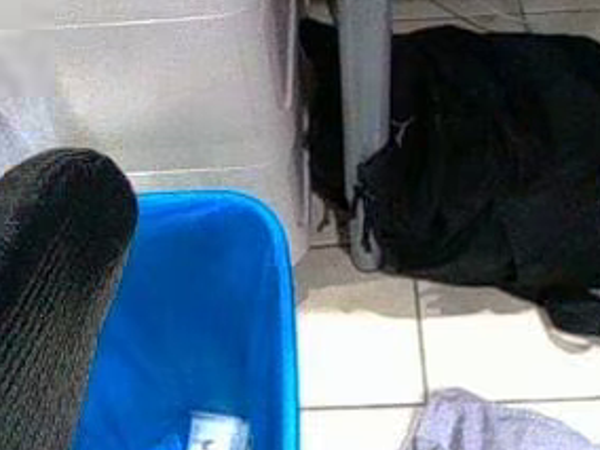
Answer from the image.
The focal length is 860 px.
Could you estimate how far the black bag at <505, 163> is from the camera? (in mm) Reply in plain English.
From the viewpoint of this photo, the black bag at <505, 163> is 854 millimeters away.
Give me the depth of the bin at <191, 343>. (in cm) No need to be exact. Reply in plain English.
The bin at <191, 343> lies at roughly 75 centimeters from the camera.
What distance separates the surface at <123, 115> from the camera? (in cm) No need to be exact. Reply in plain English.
The range from the camera to the surface at <123, 115> is 70 centimeters.
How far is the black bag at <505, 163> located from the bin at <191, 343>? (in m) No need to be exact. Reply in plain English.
The distance of the black bag at <505, 163> from the bin at <191, 343> is about 0.35 meters.
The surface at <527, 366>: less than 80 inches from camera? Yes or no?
Yes.
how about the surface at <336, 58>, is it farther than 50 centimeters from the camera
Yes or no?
Yes.
